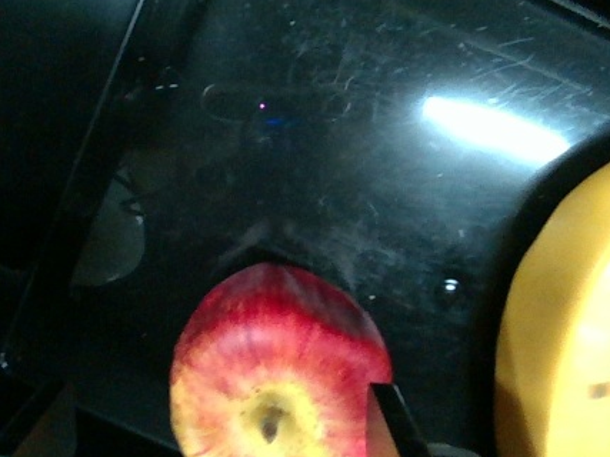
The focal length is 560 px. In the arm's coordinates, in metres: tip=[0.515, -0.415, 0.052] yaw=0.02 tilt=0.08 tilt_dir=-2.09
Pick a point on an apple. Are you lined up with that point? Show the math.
Apple: pixel (270, 392)
Going straight down, the gripper lands at: (219, 419)
Offset right in the image: about 0.016 m
Offset up in the image: about 0.015 m
Image right, in the arm's axes = (cos(yaw), sin(yaw)) = (cos(0.02), sin(0.02)) = (1.000, 0.020)
Image up, in the arm's axes = (-sin(yaw), cos(yaw)) = (-0.020, 1.000)
Move = offset right * image right + offset up * image up = 0.016 * (1.000, 0.020) + 0.015 * (-0.020, 1.000) = (0.016, 0.015) m
Target = tip + move = (0.515, -0.415) + (0.016, 0.015) = (0.531, -0.400) m
Distance to move = sqrt(0.016^2 + 0.015^2) = 0.022 m
Lined up (within 0.02 m)? 0.022 >= 0.02, so no
